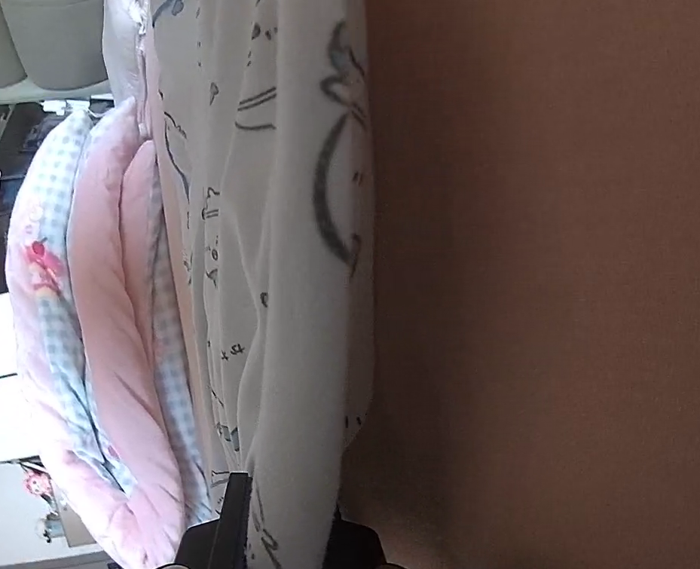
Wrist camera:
The beige-pink bed cover at (622, 301) closer than 1.2 inches to the lens? Return a boolean.
False
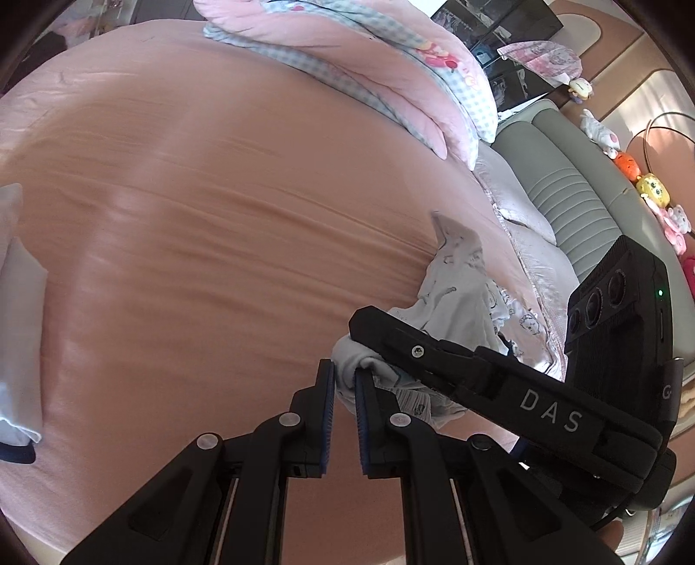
The point at (421, 81) closer than 11 inches to the lens? Return a boolean.
False
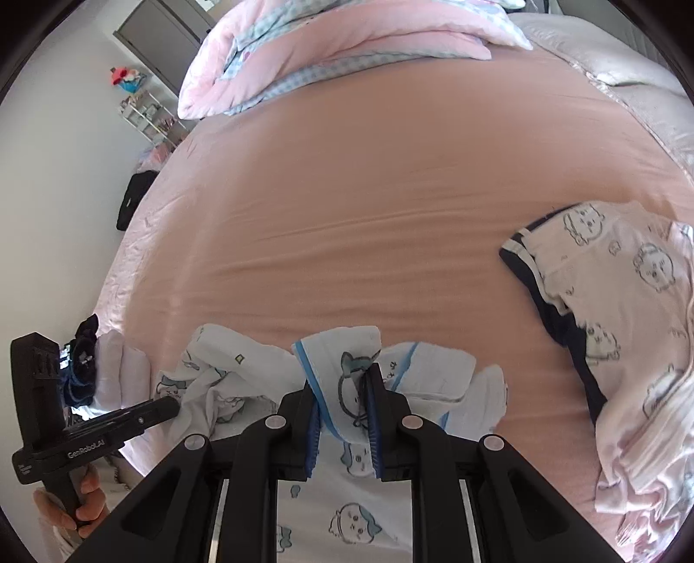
The point at (265, 106) closer than 40 inches to the lens? Return a boolean.
True
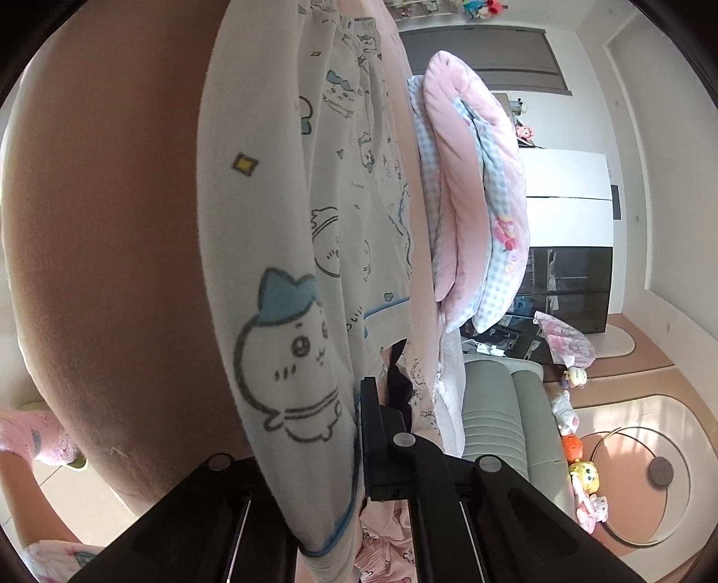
The grey chair at (502, 403) closer than 20 inches to the lens? Return a boolean.
False
